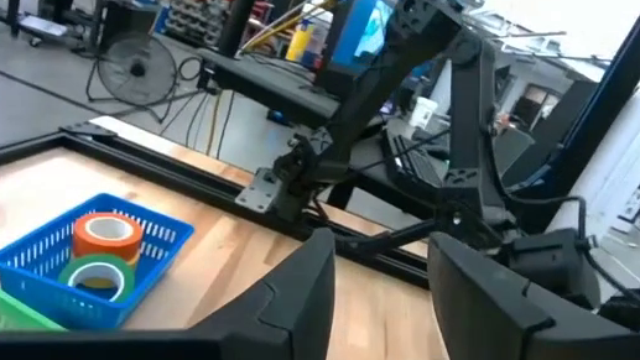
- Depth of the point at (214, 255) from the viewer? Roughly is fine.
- 21 inches or so.
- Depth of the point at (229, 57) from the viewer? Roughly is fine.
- 39 inches or so.
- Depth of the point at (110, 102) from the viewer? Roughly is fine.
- 119 inches or so.
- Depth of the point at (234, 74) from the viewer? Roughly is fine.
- 38 inches or so.
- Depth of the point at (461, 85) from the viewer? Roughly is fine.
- 18 inches or so.
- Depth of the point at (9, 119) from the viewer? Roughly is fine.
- 91 inches or so.
